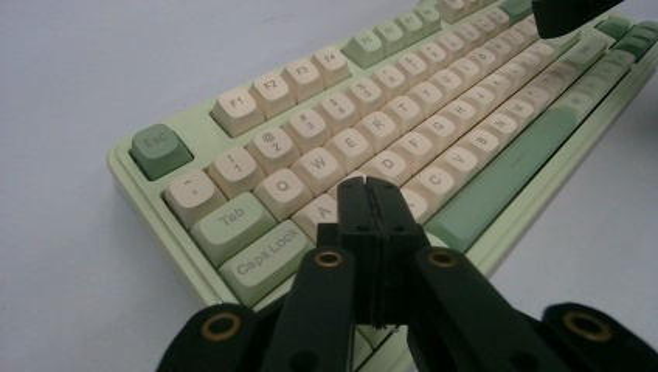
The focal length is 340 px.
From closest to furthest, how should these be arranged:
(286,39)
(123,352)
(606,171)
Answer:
(123,352)
(606,171)
(286,39)

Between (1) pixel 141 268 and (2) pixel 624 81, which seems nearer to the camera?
(1) pixel 141 268

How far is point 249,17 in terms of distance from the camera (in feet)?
0.868

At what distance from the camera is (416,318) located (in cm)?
6.9

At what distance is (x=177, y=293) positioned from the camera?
5.39 inches

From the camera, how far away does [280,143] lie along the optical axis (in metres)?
0.144

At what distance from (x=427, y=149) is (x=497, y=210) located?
0.130ft

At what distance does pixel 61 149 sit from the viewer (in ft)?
0.576

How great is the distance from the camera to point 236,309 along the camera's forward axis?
0.195 feet

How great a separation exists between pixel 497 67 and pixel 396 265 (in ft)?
0.606

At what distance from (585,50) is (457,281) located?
244 mm

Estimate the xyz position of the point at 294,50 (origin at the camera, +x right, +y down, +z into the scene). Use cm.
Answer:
(-2.6, -9.9, 24.4)

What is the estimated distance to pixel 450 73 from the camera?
189 millimetres

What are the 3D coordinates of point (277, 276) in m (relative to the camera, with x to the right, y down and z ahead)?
(-0.018, 0.031, 0.116)

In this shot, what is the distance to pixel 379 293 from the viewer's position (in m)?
0.074

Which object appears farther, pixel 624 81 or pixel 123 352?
pixel 624 81

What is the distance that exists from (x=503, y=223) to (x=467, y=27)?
13.9 cm

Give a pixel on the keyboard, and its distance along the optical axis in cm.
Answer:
[435, 132], 16.1 cm
